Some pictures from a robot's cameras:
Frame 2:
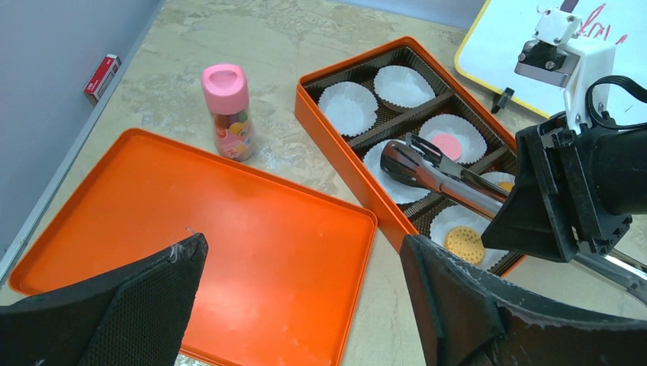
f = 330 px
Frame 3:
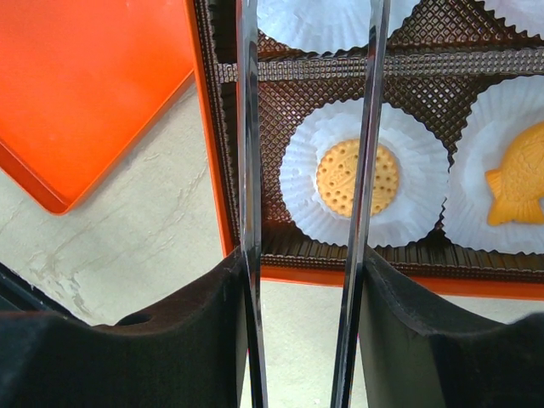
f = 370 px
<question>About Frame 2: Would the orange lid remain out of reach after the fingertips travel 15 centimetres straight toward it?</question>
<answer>yep</answer>
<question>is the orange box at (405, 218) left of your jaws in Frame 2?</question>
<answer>nope</answer>
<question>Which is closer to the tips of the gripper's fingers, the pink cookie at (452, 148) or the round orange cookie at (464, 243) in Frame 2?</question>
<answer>the round orange cookie</answer>
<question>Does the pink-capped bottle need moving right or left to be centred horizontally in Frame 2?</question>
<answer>right</answer>
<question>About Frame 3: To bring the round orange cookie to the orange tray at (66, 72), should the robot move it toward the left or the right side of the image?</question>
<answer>left</answer>
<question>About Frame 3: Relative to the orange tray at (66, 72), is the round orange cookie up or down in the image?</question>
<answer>down</answer>
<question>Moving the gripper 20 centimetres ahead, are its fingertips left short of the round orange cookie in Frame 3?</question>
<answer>nope</answer>
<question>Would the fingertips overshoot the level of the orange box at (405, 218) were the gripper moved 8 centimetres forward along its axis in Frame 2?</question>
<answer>nope</answer>
